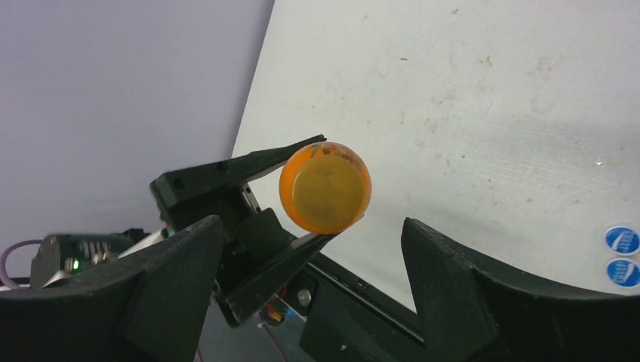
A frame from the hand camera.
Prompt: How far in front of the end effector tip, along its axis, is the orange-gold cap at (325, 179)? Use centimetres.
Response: The forward offset of the orange-gold cap at (325, 179) from the gripper's fingertips along the gripper's axis is 2.7 cm.

